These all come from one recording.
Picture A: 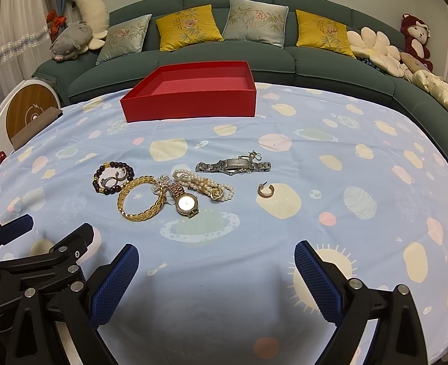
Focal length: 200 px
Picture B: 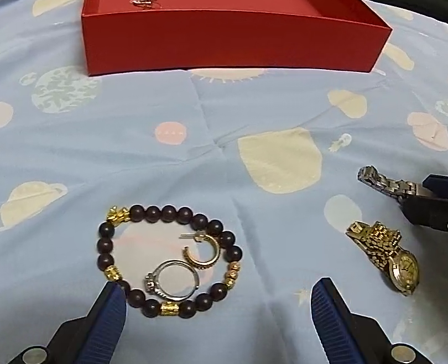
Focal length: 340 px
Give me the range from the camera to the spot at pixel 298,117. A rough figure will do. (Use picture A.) 315 mm
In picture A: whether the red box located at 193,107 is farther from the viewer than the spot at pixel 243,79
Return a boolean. False
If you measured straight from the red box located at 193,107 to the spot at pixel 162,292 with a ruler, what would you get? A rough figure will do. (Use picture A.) 271 mm
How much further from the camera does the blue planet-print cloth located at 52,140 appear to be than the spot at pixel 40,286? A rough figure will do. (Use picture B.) 52 mm
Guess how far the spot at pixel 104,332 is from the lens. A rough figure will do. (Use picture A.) 102 mm
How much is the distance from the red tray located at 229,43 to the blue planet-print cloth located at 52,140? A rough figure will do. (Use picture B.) 134 mm
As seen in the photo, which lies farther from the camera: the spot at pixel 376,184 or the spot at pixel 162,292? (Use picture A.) The spot at pixel 376,184
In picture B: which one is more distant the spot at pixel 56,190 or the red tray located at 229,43 The red tray located at 229,43
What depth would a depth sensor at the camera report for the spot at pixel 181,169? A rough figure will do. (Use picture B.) 183 mm
